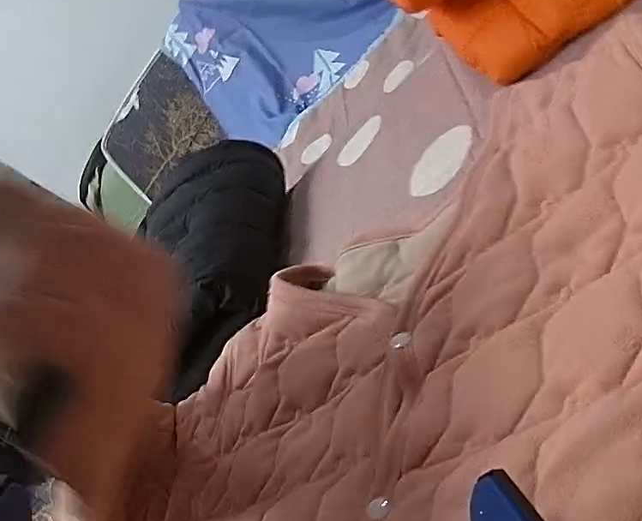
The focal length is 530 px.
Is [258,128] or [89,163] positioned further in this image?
[89,163]

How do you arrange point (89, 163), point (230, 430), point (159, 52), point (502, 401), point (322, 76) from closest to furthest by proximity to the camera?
1. point (502, 401)
2. point (230, 430)
3. point (322, 76)
4. point (159, 52)
5. point (89, 163)

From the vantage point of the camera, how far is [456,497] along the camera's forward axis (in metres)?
0.187

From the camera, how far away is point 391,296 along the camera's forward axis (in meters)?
0.330

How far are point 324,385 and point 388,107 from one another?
1.083ft

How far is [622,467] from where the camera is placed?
139 mm

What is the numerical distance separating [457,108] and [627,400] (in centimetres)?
30.4

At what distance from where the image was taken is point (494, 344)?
0.739 ft

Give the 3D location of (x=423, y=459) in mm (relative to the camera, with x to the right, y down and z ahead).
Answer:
(47, 86, 219)

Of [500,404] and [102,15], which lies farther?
[102,15]

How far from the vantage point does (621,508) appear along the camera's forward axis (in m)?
0.131

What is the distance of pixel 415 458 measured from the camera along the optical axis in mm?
223

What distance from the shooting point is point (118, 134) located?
1462 mm

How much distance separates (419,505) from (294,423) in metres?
0.137

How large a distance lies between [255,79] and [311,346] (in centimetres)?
98.1

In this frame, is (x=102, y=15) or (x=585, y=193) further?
(x=102, y=15)

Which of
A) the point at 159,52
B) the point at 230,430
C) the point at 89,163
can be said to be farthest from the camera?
the point at 89,163

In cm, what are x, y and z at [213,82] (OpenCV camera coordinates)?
(-25.5, -45.0, 125.1)

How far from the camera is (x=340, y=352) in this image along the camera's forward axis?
0.330 metres

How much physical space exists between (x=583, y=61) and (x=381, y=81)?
58.3 cm

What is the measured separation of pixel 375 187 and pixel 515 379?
279 millimetres

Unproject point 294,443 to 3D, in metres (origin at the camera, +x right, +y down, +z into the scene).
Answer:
(-0.015, 0.110, 0.306)

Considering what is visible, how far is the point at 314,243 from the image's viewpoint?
1.639 ft
